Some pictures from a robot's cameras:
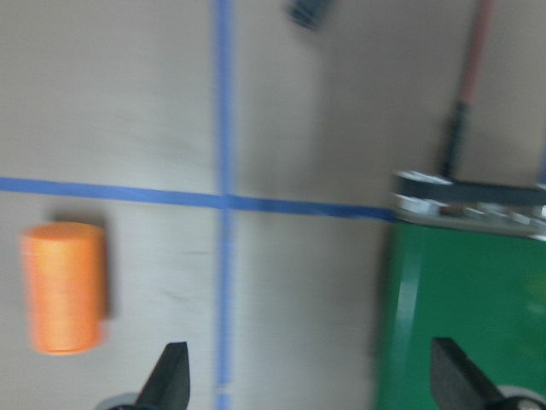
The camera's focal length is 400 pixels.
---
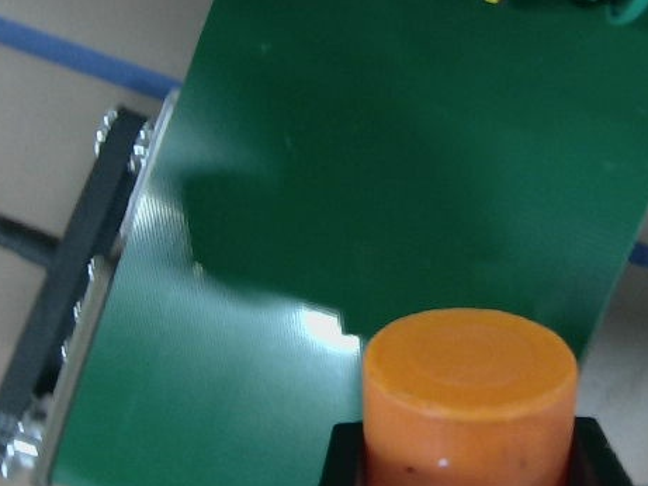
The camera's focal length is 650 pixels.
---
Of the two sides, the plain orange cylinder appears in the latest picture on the right.
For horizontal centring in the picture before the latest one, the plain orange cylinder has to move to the right.
